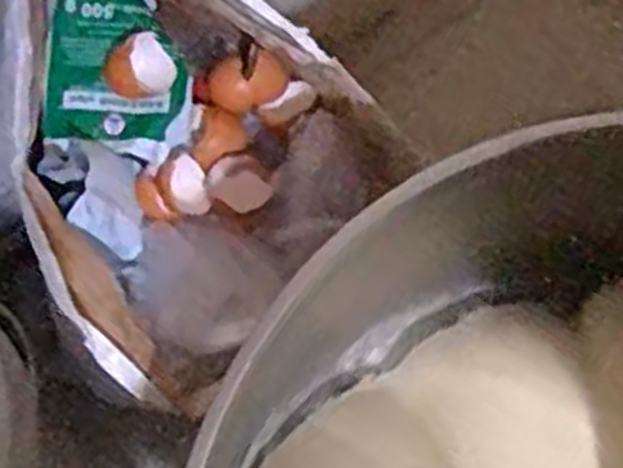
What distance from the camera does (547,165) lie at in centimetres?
68.1

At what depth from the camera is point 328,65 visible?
609mm

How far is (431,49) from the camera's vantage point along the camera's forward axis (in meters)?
1.313

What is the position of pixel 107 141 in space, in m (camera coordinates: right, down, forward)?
(-0.131, -0.059, 0.628)

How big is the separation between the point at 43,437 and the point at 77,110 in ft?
1.083

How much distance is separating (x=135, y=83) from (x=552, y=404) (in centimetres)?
35.6

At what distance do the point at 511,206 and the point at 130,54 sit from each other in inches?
10.96

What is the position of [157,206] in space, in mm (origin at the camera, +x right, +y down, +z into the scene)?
(-100, -18, 636)

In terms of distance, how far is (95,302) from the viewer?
1.851 ft

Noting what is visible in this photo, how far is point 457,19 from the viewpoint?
1315 mm

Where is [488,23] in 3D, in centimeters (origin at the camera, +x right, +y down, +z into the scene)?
(23.6, -28.2, 133.9)

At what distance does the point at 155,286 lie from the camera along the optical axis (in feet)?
2.080

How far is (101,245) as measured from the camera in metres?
0.635

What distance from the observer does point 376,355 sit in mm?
711

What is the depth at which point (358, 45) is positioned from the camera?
1.254 metres

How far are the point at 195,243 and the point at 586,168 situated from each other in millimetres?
266
